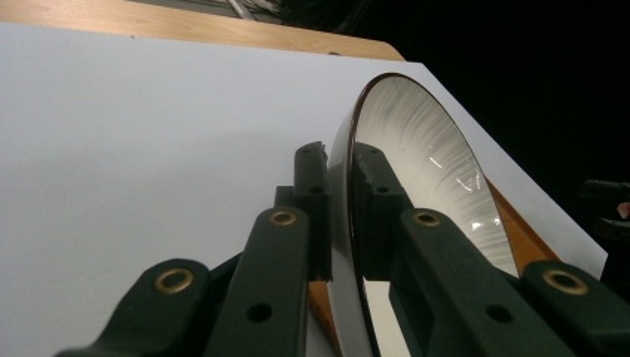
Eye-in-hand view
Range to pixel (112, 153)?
23.2 centimetres.

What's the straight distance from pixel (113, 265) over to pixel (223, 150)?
12.9 centimetres.

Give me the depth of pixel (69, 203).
19.8 centimetres.

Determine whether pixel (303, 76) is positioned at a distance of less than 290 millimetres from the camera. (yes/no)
No.

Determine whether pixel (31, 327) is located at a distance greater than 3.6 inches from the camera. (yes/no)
Yes.

